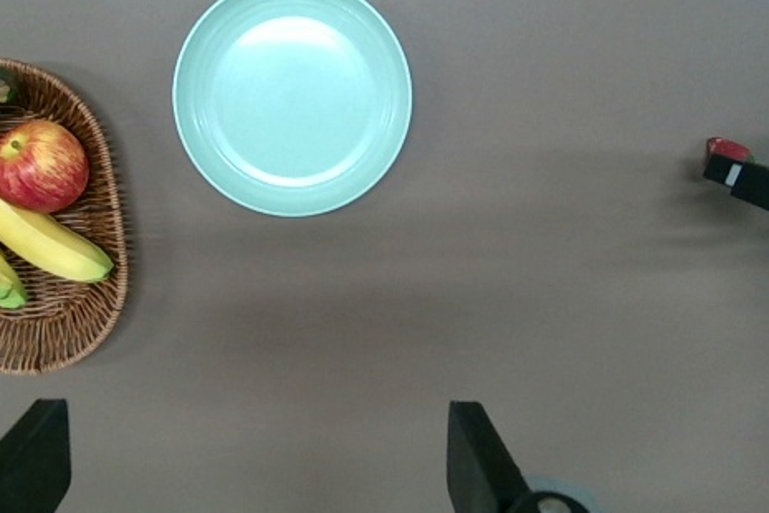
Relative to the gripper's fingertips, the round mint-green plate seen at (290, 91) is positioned 0.0 centimeters right, 9.7 centimeters up and 39.5 centimeters forward.
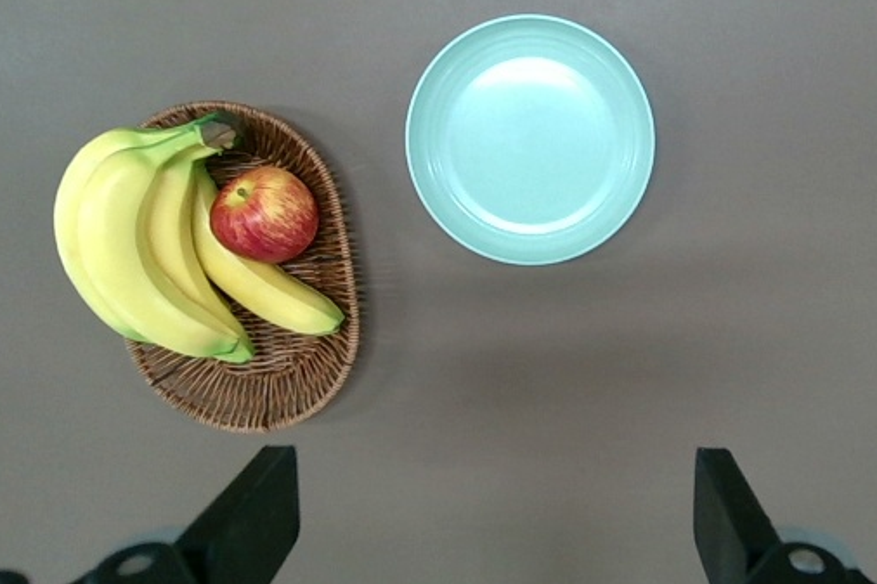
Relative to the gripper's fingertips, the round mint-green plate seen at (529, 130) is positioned 0.0 centimeters right, 9.1 centimeters up and 39.7 centimeters forward.
